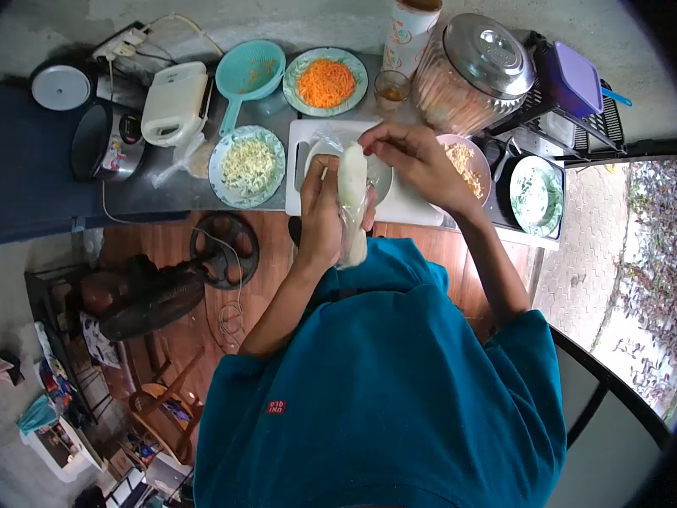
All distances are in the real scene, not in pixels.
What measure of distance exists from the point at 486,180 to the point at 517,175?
11.0cm

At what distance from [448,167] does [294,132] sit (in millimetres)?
483

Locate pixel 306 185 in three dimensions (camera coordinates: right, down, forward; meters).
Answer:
(-0.035, -0.075, 0.277)

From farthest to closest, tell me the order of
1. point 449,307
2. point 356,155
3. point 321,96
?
1. point 321,96
2. point 449,307
3. point 356,155

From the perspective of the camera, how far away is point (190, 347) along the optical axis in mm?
1570

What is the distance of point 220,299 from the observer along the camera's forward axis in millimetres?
1514

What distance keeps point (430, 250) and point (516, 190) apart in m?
0.840

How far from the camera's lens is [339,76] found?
1.828ft

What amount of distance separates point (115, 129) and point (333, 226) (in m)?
0.703

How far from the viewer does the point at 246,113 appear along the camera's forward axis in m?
0.649

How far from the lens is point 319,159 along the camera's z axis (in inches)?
10.98

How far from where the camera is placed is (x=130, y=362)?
1.231 metres

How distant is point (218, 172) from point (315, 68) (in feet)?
1.254

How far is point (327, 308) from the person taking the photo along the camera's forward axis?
0.400 m

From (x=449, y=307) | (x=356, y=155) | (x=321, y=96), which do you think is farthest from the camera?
(x=321, y=96)

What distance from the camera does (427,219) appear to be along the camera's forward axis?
69.2 centimetres

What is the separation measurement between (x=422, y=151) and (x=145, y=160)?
84.7cm

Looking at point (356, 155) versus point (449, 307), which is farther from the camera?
point (449, 307)

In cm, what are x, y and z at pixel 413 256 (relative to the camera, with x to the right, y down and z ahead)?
(15.3, 0.4, 51.1)

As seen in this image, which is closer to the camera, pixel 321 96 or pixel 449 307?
pixel 449 307

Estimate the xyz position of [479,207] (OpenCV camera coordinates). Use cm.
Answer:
(15.2, -5.0, 24.5)

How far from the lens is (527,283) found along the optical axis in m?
1.459
